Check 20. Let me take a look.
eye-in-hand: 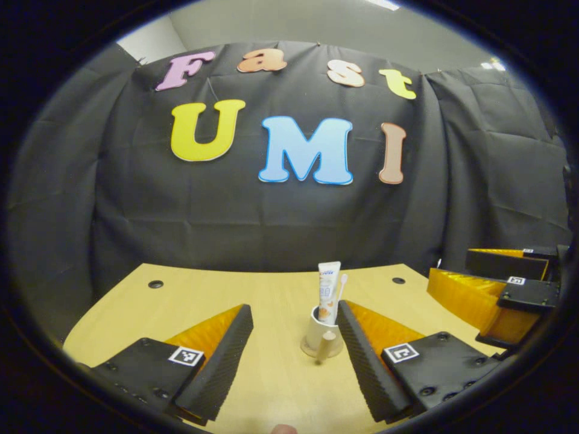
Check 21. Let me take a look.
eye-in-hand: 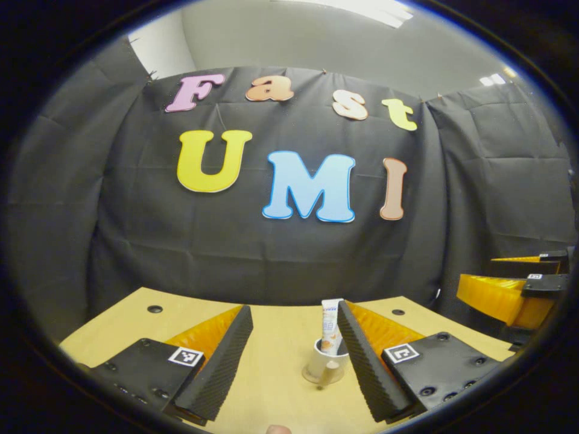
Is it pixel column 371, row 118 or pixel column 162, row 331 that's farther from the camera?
pixel column 371, row 118

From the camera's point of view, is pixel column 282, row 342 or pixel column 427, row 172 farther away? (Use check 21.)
pixel column 427, row 172

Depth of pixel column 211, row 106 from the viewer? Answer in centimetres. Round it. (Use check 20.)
60

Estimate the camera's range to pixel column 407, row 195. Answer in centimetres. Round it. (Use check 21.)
78

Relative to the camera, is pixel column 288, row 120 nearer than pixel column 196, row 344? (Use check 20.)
Nope.

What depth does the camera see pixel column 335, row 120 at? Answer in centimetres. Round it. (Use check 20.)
66

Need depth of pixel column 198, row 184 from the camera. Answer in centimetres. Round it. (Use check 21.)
67

